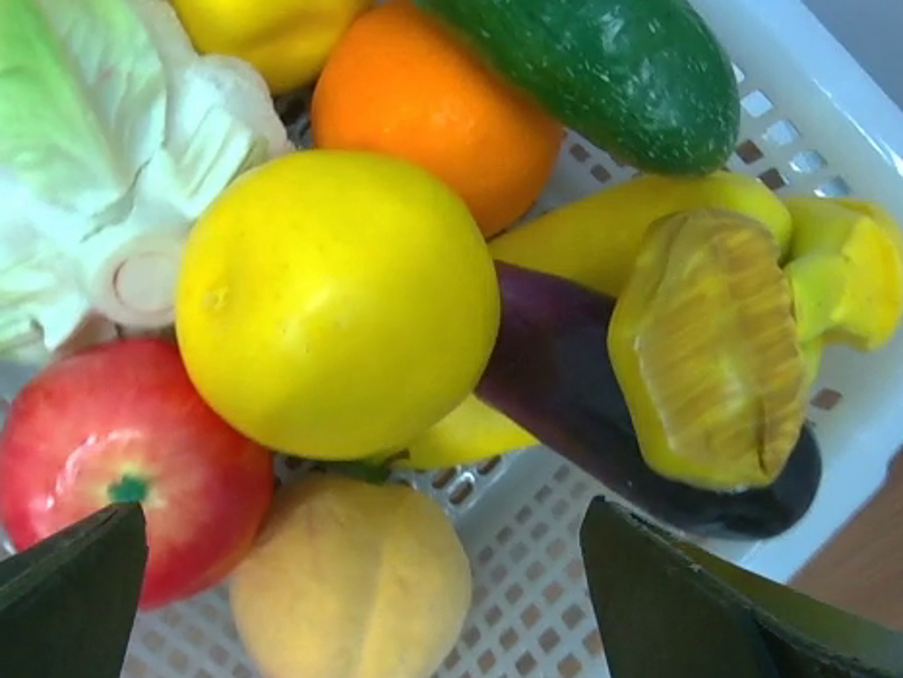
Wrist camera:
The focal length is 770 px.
**The red apple at <113, 425> or the yellow round fruit at <338, 293> — which is the hand nearer to?**
the yellow round fruit

**How far in front of the end effector tip, along its axis, is the orange at <405, 93>?**
approx. 12.0 centimetres

**Could you work out how far sideways the hand must move to line up with the cucumber?**
5.1 centimetres right

